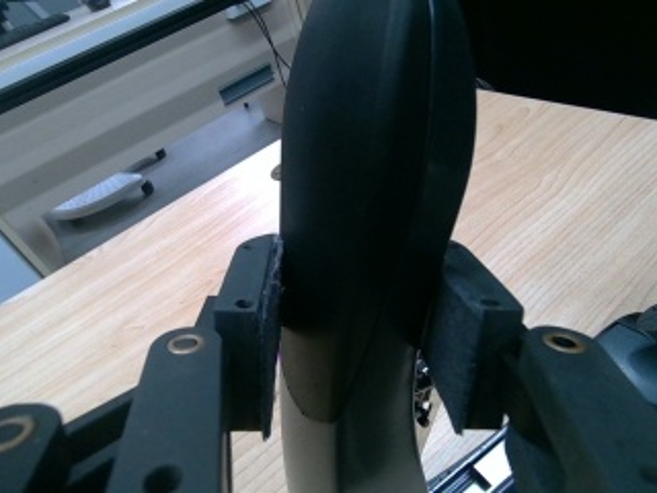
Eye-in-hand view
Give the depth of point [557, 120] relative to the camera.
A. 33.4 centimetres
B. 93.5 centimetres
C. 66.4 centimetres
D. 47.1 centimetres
D
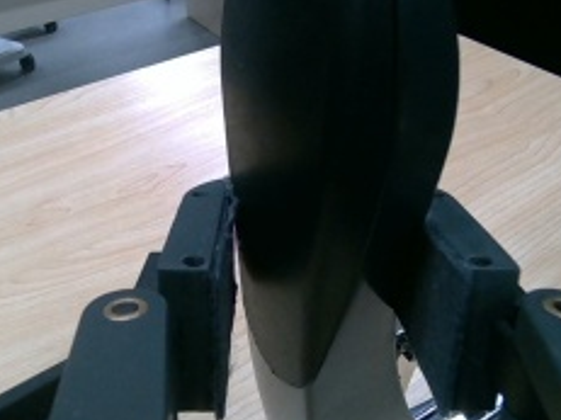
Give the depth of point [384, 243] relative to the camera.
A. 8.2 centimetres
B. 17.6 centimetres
A
